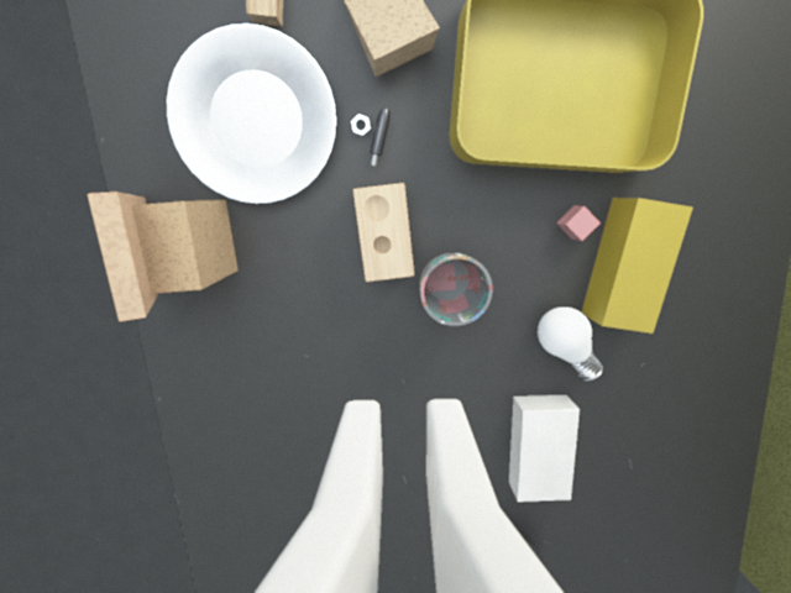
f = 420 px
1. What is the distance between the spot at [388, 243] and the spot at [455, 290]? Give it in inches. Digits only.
3.5
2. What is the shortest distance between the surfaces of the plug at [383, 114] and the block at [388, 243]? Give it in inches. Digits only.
0.8
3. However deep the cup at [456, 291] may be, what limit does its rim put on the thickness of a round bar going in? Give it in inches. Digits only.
2.4
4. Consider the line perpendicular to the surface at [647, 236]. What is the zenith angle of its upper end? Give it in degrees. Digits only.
0
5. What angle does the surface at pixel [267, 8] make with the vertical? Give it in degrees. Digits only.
89
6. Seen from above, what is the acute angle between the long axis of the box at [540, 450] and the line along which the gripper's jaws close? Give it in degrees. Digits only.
90
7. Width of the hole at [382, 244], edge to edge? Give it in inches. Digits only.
0.7
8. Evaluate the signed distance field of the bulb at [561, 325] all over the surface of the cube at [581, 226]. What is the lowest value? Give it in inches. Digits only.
2.7
